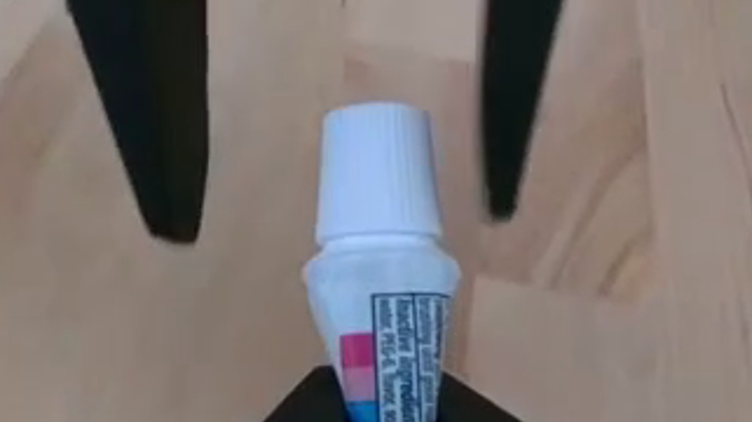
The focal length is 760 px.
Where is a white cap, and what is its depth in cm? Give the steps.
Pixel: (378, 188)
Opposite edges: (322, 174), (435, 167)
Apparent size = √((435 - 322)² + (174 - 167)²) = 113 px
True size ≈ 1.5 cm
Depth = focal length · true size / apparent size = 760 · 1.5 / 113 = 10.1 cm
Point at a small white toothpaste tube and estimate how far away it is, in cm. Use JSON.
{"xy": [383, 270], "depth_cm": 9.5}
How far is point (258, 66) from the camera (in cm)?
23.0
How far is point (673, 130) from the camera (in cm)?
22.6
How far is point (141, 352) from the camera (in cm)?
17.6
